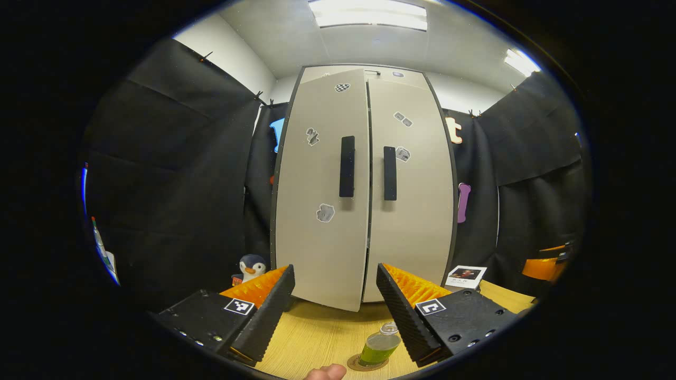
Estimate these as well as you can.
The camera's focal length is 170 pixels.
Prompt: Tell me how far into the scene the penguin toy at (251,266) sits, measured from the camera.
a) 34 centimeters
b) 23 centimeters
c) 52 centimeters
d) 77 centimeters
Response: c) 52 centimeters

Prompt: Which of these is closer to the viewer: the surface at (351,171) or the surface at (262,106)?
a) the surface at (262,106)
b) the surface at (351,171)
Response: b) the surface at (351,171)

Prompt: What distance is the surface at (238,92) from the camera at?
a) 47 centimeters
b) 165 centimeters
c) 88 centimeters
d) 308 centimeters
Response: c) 88 centimeters

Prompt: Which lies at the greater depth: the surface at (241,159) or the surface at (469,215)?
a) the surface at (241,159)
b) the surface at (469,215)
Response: a) the surface at (241,159)

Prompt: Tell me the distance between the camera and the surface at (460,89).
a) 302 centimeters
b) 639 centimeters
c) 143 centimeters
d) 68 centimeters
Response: c) 143 centimeters

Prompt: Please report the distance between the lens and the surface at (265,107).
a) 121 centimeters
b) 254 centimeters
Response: a) 121 centimeters

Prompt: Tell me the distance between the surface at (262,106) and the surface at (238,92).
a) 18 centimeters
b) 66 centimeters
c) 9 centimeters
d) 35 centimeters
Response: d) 35 centimeters

